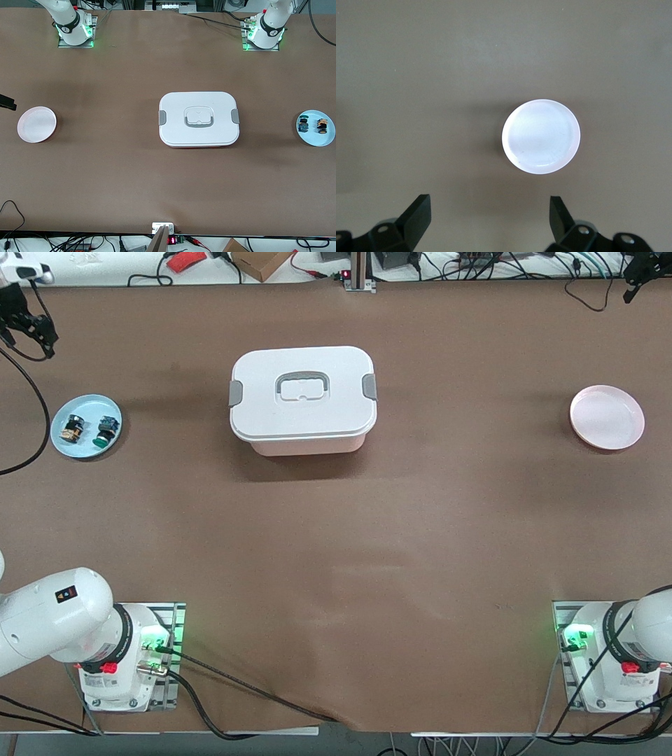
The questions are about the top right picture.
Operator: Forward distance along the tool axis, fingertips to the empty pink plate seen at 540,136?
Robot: 13.2 in.
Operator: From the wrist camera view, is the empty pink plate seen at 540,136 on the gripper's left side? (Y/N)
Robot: N.
